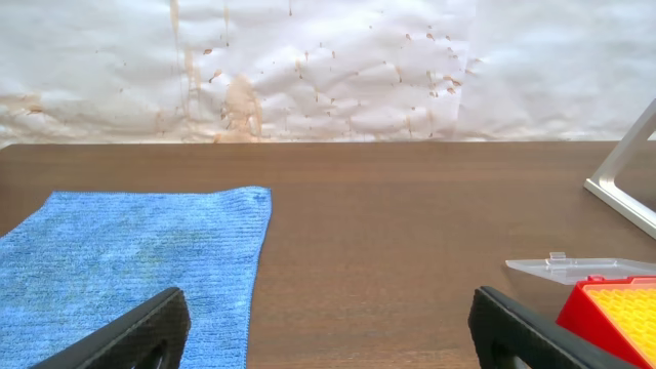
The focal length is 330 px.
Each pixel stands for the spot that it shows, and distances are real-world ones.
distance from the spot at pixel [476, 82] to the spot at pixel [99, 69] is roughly 63cm
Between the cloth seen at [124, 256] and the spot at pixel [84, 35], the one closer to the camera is the cloth seen at [124, 256].
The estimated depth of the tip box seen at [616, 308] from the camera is 23cm.
